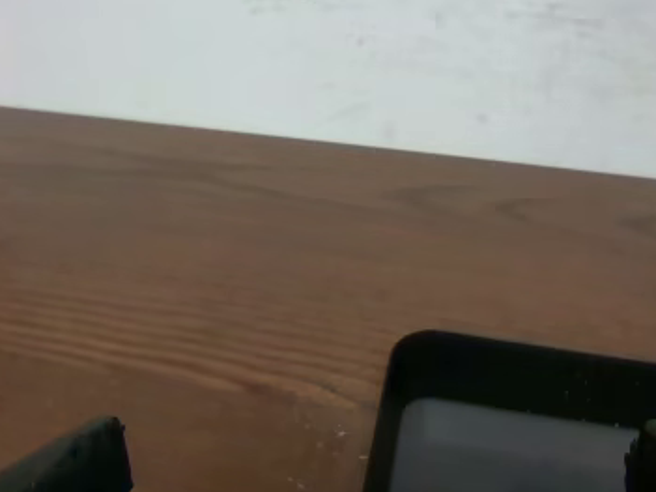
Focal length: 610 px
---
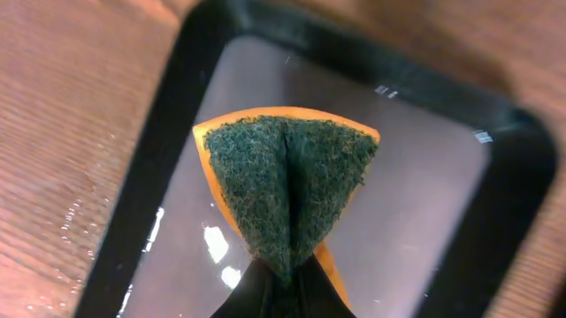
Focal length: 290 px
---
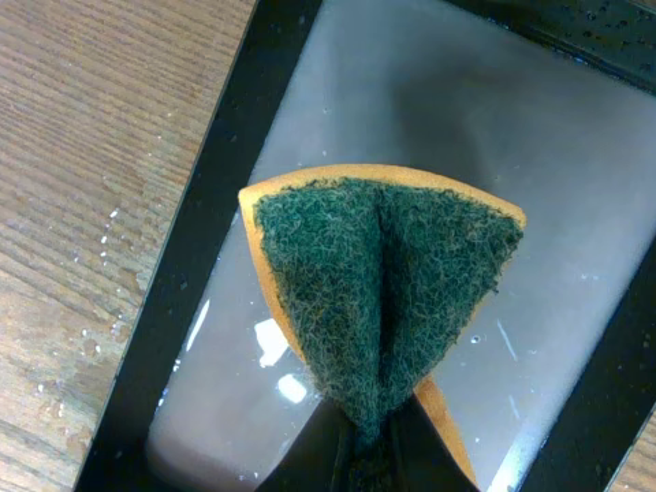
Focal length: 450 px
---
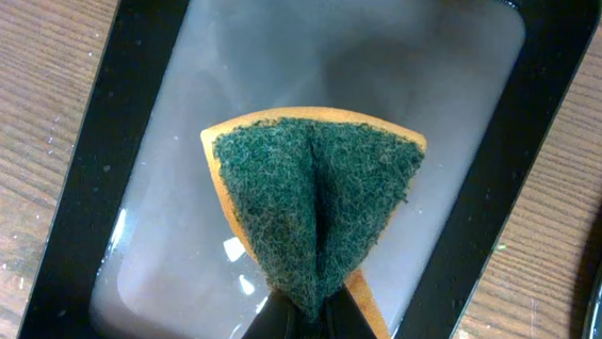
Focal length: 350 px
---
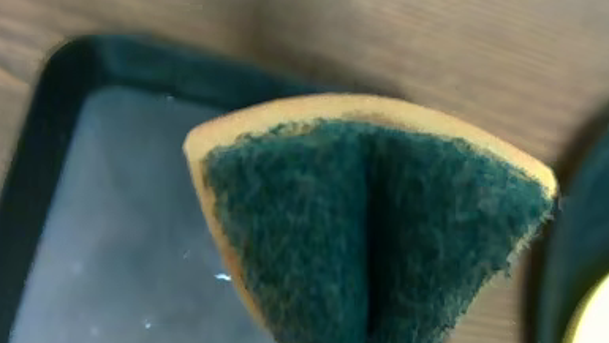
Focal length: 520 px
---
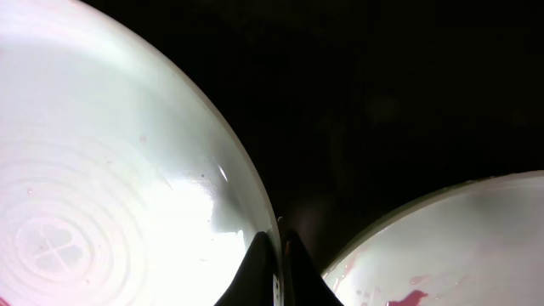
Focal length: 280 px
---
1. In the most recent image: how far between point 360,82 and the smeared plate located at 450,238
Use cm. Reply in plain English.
Roughly 7.3 cm in a straight line.
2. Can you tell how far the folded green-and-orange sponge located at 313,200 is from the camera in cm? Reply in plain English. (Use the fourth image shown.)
Depth: 8.7 cm.
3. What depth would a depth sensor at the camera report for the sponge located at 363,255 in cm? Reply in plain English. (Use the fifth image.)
I'd estimate 7.4 cm.
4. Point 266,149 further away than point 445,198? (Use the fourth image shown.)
No.
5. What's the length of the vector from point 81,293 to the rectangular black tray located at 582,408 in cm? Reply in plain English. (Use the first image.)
I get 30.7 cm.
